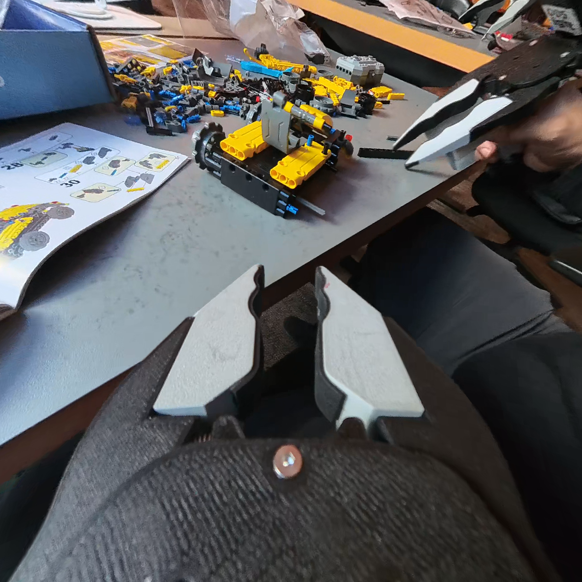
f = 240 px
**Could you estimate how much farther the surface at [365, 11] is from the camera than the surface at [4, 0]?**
34.2 cm

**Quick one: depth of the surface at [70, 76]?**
22.5 cm

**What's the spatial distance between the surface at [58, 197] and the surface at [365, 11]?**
81.9 cm

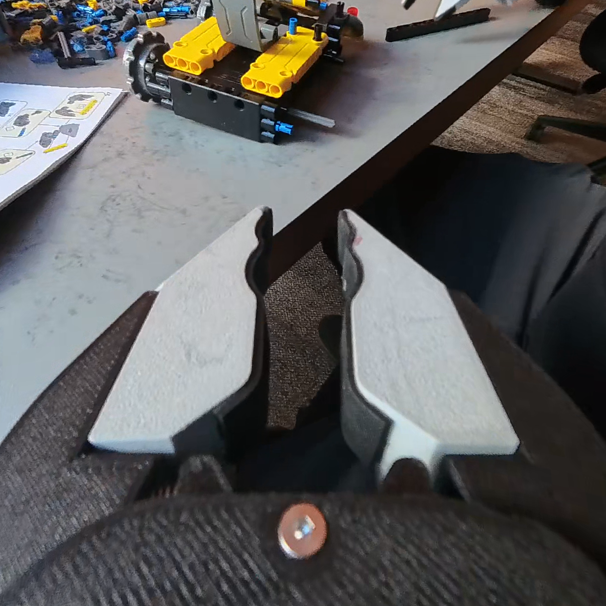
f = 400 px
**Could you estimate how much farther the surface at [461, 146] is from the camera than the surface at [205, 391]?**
121.5 cm

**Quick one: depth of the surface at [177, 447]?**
6.7 cm

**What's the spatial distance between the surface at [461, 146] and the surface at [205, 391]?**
144.5 cm

